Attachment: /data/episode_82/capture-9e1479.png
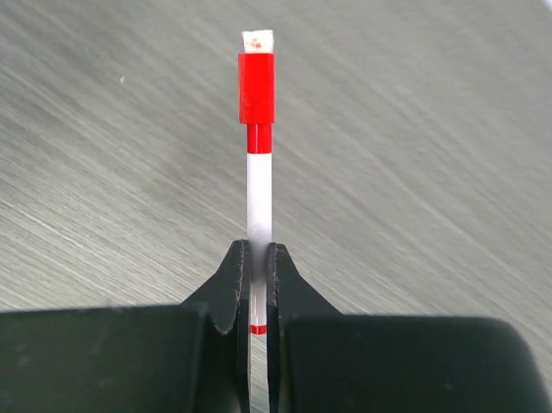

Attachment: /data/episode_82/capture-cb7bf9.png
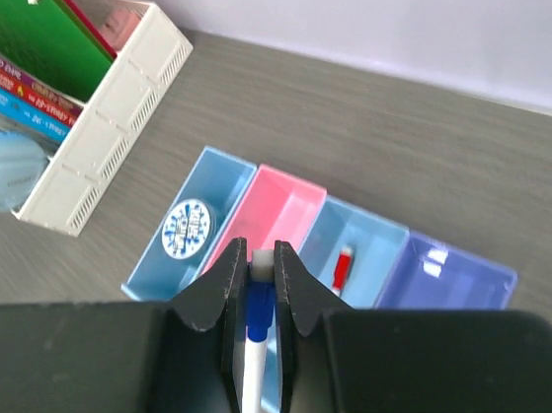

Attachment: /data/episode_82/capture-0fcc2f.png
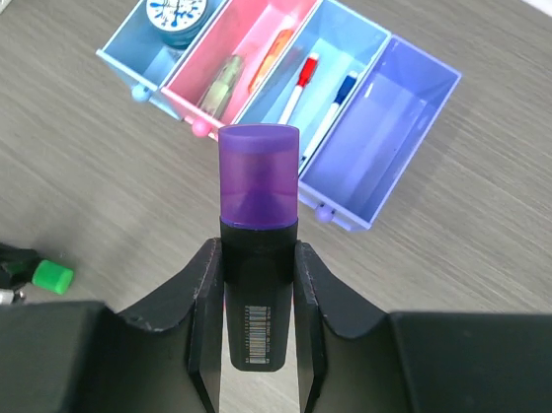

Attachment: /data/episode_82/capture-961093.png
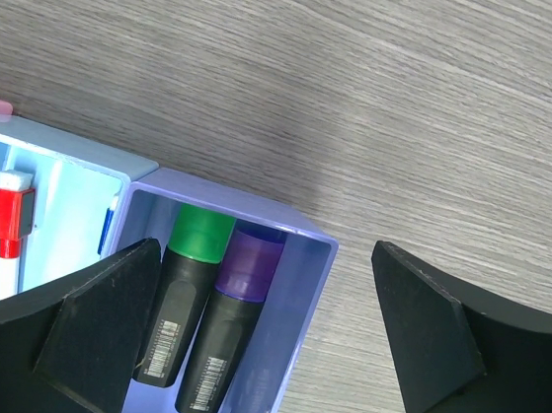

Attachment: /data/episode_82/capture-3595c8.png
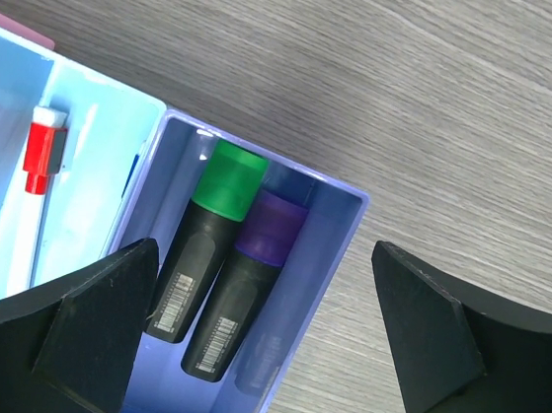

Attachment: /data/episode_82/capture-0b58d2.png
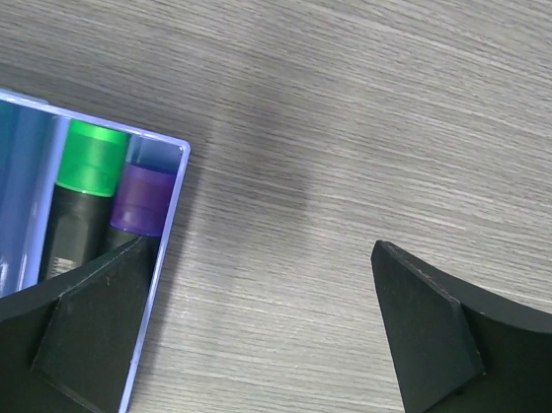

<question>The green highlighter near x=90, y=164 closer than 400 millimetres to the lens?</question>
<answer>Yes.</answer>
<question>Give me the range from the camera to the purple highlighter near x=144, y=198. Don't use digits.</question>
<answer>One hundred seventy-three millimetres.</answer>
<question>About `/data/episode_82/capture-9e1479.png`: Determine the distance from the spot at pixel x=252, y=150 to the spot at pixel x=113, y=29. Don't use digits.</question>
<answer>One hundred seventy-eight millimetres.</answer>
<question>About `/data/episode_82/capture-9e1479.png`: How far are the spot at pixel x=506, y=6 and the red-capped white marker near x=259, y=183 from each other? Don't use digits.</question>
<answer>Three hundred six millimetres.</answer>
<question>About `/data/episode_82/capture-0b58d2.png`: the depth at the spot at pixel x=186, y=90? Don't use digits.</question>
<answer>One hundred ninety-nine millimetres.</answer>
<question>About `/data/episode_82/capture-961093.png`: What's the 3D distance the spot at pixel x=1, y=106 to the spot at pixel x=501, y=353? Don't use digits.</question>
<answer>Two hundred three millimetres.</answer>
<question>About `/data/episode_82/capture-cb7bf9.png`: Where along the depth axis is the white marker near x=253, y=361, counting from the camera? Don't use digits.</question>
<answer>One hundred sixty-five millimetres.</answer>
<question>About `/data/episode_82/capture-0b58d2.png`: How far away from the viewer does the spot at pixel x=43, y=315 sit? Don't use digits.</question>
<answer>Seventy-seven millimetres.</answer>
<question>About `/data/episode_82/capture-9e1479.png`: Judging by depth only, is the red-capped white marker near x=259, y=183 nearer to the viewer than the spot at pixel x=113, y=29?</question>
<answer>Yes.</answer>
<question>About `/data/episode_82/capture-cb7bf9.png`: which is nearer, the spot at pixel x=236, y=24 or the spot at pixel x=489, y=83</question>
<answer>The spot at pixel x=489, y=83.</answer>
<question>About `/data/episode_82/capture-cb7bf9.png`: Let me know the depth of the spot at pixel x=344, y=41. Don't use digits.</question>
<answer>Four hundred fifteen millimetres.</answer>
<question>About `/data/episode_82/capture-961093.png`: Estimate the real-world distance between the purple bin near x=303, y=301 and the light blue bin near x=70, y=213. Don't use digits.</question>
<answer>One hundred twenty-six millimetres.</answer>
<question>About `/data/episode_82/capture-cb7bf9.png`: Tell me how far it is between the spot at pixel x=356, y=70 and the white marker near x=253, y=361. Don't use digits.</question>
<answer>Three hundred sixty-eight millimetres.</answer>
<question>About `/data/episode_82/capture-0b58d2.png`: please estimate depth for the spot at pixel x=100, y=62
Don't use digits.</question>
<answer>One hundred ninety-two millimetres.</answer>
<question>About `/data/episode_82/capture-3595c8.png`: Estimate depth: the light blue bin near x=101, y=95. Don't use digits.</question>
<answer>One hundred eighty-three millimetres.</answer>
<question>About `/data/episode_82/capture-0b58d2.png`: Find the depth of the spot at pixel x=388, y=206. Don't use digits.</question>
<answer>Two hundred twenty-four millimetres.</answer>
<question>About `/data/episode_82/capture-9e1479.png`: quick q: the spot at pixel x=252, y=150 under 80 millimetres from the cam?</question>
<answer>No.</answer>
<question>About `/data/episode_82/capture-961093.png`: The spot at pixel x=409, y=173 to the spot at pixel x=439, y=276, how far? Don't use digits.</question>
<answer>One hundred thirteen millimetres.</answer>
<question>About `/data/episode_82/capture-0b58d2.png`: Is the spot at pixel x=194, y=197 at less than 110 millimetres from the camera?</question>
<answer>No.</answer>
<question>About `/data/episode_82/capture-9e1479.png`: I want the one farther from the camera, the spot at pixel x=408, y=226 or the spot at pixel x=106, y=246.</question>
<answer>The spot at pixel x=408, y=226.</answer>
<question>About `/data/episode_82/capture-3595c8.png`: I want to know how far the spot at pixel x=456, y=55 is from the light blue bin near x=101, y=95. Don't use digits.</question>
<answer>One hundred seventy-seven millimetres.</answer>
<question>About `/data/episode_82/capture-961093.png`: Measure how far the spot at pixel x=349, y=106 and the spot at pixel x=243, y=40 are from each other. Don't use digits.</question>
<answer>Sixty-three millimetres.</answer>
